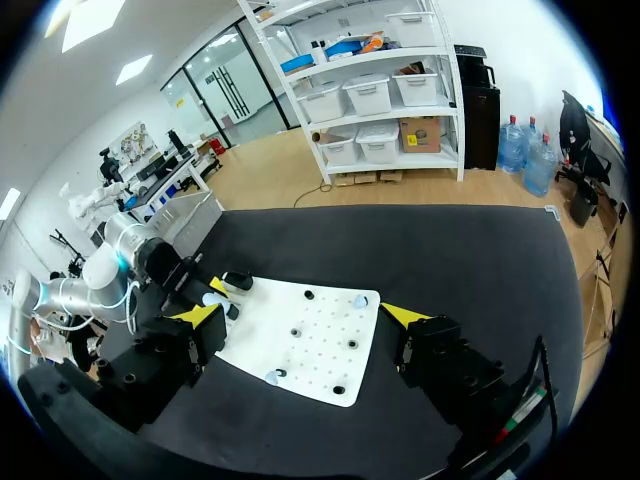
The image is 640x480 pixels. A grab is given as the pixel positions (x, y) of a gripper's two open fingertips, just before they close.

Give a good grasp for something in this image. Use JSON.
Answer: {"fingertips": [[247, 299], [249, 269]]}

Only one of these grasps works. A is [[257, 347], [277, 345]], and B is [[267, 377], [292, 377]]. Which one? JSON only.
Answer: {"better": "B", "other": "misses"}

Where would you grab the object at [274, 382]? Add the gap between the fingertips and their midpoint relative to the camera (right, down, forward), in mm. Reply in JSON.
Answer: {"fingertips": [[277, 395], [282, 359]], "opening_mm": 52, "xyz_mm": [-35, 184, 222]}

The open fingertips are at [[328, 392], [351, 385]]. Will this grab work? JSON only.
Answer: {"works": true}

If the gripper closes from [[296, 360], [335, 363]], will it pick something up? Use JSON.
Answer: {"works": false, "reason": "misses"}

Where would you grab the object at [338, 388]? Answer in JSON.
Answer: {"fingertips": [[335, 401], [344, 377]]}

